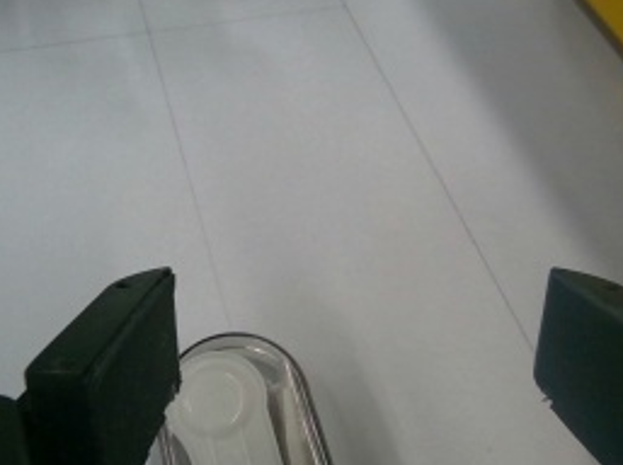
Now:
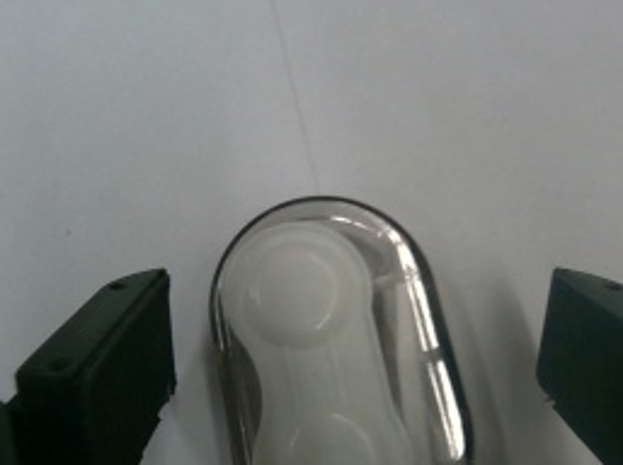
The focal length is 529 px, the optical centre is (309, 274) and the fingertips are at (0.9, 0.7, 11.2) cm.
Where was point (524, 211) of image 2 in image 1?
[371, 335]
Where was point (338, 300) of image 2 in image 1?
[244, 402]
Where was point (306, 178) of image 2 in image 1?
[222, 320]
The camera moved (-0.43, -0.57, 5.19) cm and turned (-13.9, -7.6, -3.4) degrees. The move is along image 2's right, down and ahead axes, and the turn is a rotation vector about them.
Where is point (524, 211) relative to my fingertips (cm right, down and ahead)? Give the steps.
Same point in image 1: (371, 335)
Lens distortion: small
Corrected for the turn = (371, 335) rotated by (13.9, 7.6, 3.4) degrees = (444, 212)
Shift in x = 444 - 524 = -80 px
Pixels from centre = 444 - 309 = 135 px
Depth = (focal length * move right - pixels from centre * move ahead) / shift = (529 * (-0.43) - 135 * 5.19) / (-80) = (-227.47 - 700.65) / (-80) = -928.12 / (-80) = 11.6 cm
Right of the camera = (x - centre x) * depth / focal length = (524 - 309) * 11.6 / 529 = 4.7 cm
Down from the camera = (y - centre y) * depth / focal length = (211 - 274) * 11.6 / 529 = -1.4 cm
From the fingertips = (right, down, depth) - fingertips = (4.7, -1.4, 11.6) - (0.9, 0.7, 11.2) = (3.8, -2.1, 0.4) cm
Between the fingers? no
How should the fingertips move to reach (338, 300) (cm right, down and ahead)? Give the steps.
Same point in image 1: (244, 402)
Lens distortion: small
Corrected for the turn = (244, 402) rotated by (13.9, 7.6, 3.4) degrees = (312, 269)
Shift in y = 269 - 300 = -31 px
Pixels from centre = 269 - 274 = -5 px
Depth = (focal length * move down - pixels from centre * move ahead) / shift = (529 * (-0.57) - (-5) * 5.19) / (-31) = (-301.53 - (-25.95)) / (-31) = -275.58 / (-31) = 8.9 cm
Right of the camera = (x - centre x) * depth / focal length = (338 - 309) * 8.9 / 529 = 0.5 cm
Down from the camera = (y - centre y) * depth / focal length = (300 - 274) * 8.9 / 529 = 0.4 cm
From the fingertips = (right, down, depth) - fingertips = (0.5, 0.4, 8.9) - (0.9, 0.7, 11.2) = (-0.4, -0.3, -2.3) cm
Between the fingers? yes
